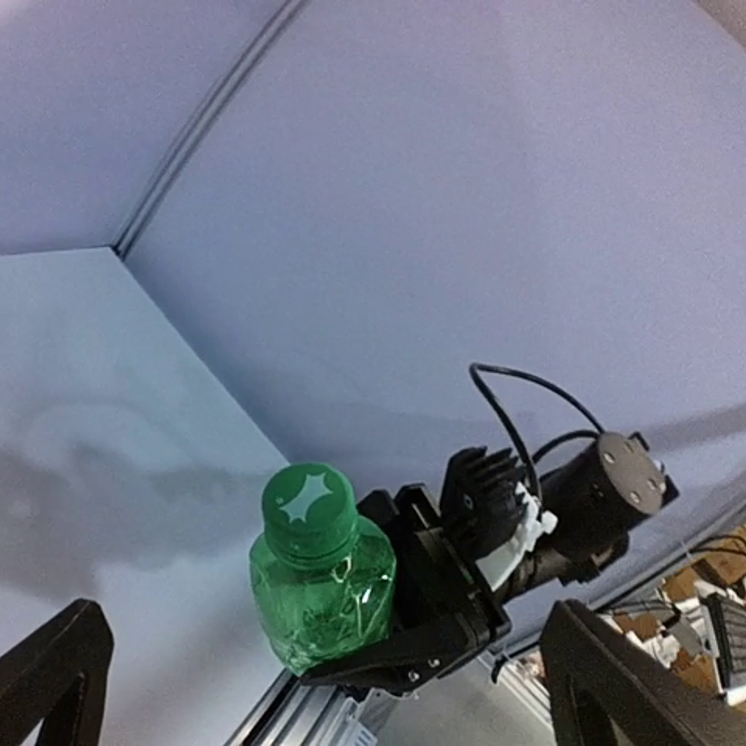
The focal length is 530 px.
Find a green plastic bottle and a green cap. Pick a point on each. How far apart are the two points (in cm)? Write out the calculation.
Green plastic bottle: pixel (322, 558), depth ≈ 16.4 cm
Green cap: pixel (308, 501), depth ≈ 15.8 cm
Offset across the image ≈ 2.1 cm
Depth offset = 16.4 - 15.8 = 0.6 cm
Straight-line distance = √(offset across the image² + depth offset²) = √(2.1² + 0.6²) = 2.2 cm
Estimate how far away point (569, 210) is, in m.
0.644
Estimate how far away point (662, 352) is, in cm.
62.8
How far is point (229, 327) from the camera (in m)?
0.895
